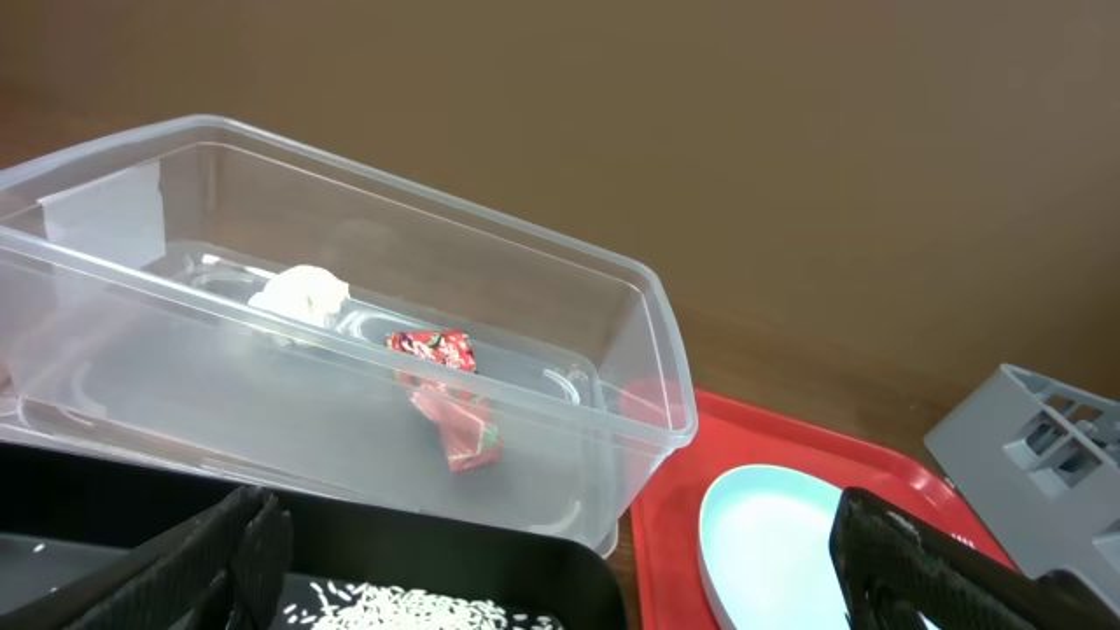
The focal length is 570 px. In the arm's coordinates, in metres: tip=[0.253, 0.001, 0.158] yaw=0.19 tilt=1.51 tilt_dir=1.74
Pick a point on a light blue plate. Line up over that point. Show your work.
Light blue plate: at (767, 508)
Spot straight below the gripper: below the image
Offset right in the image ≈ 0.204 m
Offset up in the image ≈ 0.199 m
Image right, in the arm's axes = (cos(yaw), sin(yaw)) = (cos(0.19), sin(0.19)) = (0.982, 0.189)
Image up, in the arm's axes = (-sin(yaw), cos(yaw)) = (-0.189, 0.982)
Move = offset right * image right + offset up * image up = 0.204 * (0.982, 0.189) + 0.199 * (-0.189, 0.982) = (0.163, 0.234) m
Goal = tip + move = (0.253, 0.001) + (0.163, 0.234) = (0.416, 0.235) m
Distance to move = sqrt(0.163^2 + 0.234^2) = 0.285 m
Lined up already (within 0.02 m)? 0.285 >= 0.02, so no
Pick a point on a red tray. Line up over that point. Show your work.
Red tray: at (744, 436)
Spot straight below the gripper: below the image
Offset right in the image ≈ 0.212 m
Offset up in the image ≈ 0.277 m
Image right, in the arm's axes = (cos(yaw), sin(yaw)) = (cos(0.19), sin(0.19)) = (0.982, 0.189)
Image up, in the arm's axes = (-sin(yaw), cos(yaw)) = (-0.189, 0.982)
Move = offset right * image right + offset up * image up = 0.212 * (0.982, 0.189) + 0.277 * (-0.189, 0.982) = (0.156, 0.312) m
Goal = tip + move = (0.253, 0.001) + (0.156, 0.312) = (0.409, 0.313) m
Distance to move = sqrt(0.156^2 + 0.312^2) = 0.349 m
Lined up already (within 0.02 m)? 0.349 >= 0.02, so no
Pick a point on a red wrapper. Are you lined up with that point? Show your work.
Red wrapper: at (448, 408)
Spot straight below the gripper: below the image
Offset right in the image ≈ -0.018 m
Offset up in the image ≈ 0.123 m
Image right, in the arm's axes = (cos(yaw), sin(yaw)) = (cos(0.19), sin(0.19)) = (0.982, 0.189)
Image up, in the arm's axes = (-sin(yaw), cos(yaw)) = (-0.189, 0.982)
Move = offset right * image right + offset up * image up = -0.018 * (0.982, 0.189) + 0.123 * (-0.189, 0.982) = (-0.041, 0.117) m
Goal = tip + move = (0.253, 0.001) + (-0.041, 0.117) = (0.212, 0.118) m
Distance to move = sqrt((-0.041)^2 + 0.117^2) = 0.124 m
Lined up (within 0.02 m)? 0.124 >= 0.02, so no
